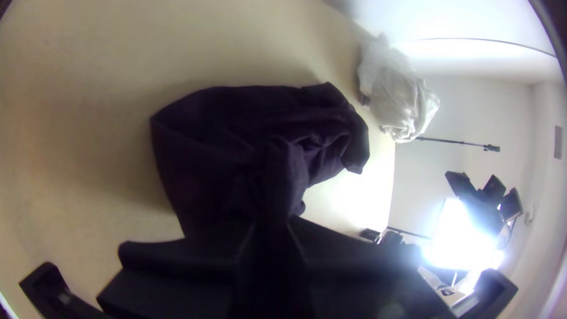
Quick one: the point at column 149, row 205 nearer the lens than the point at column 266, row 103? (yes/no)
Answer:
yes
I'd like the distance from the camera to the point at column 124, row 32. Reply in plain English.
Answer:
Close to 0.159 meters.
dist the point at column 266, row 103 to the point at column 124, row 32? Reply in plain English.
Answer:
I'd say 0.216 meters.
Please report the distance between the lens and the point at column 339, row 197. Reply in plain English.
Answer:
0.463 meters or so.
